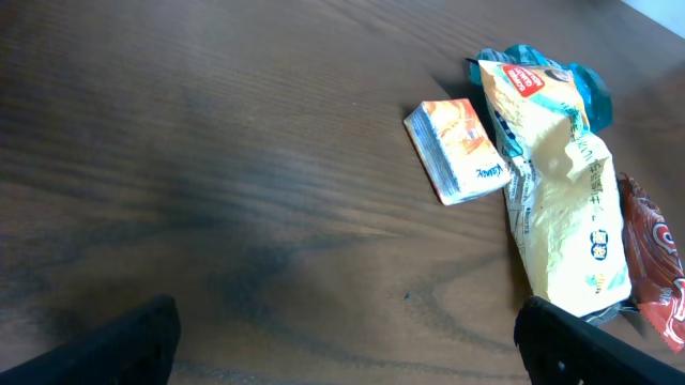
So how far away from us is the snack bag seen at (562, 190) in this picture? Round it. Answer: About 0.24 m from the camera.
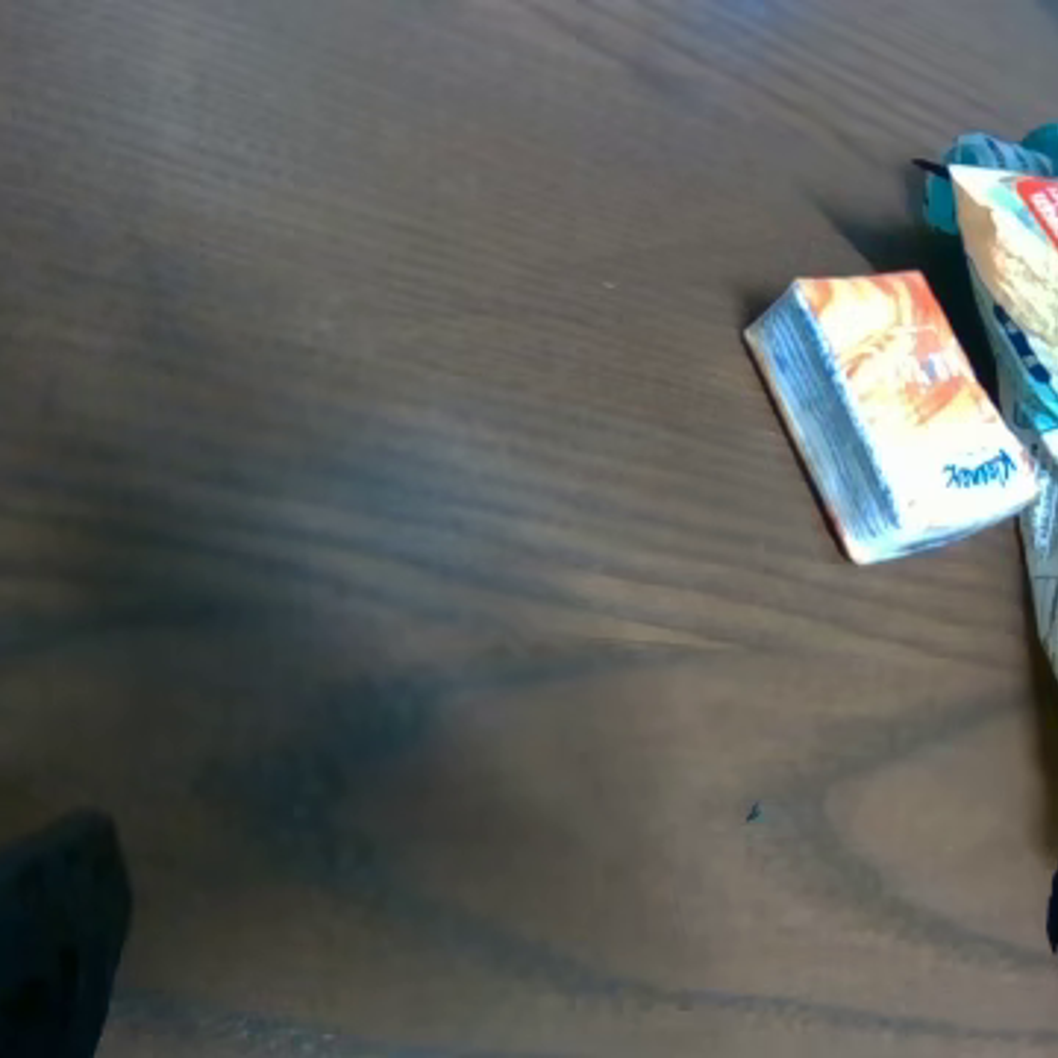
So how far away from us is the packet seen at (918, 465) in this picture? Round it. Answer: About 0.23 m from the camera.
